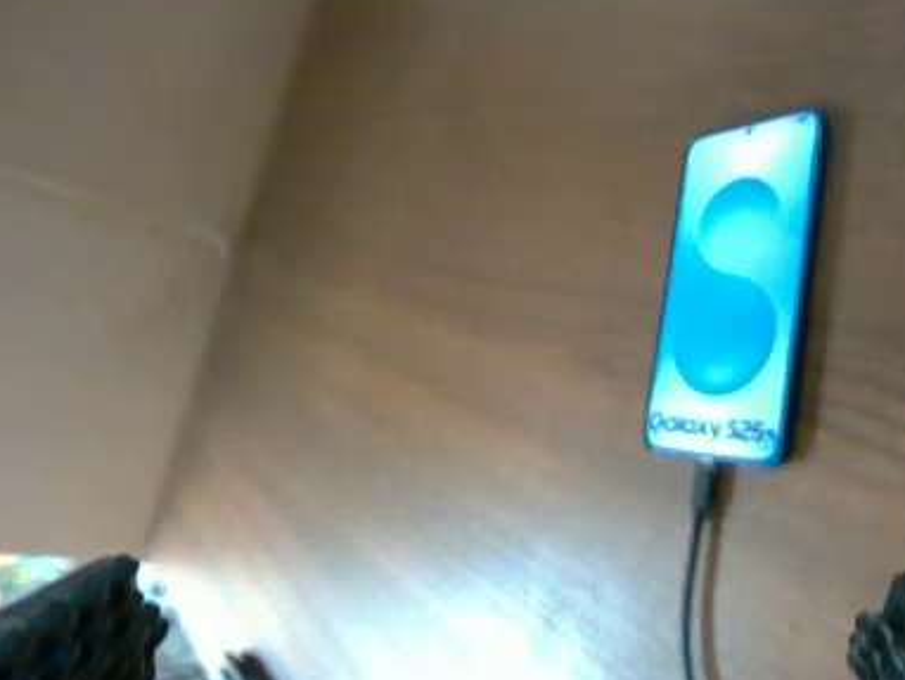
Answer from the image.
From the wrist camera, does the phone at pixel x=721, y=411 show up left or right of the gripper?
Answer: right
How far ahead along the tool axis is the phone from the TCP in cm?
Answer: approx. 22.0 centimeters
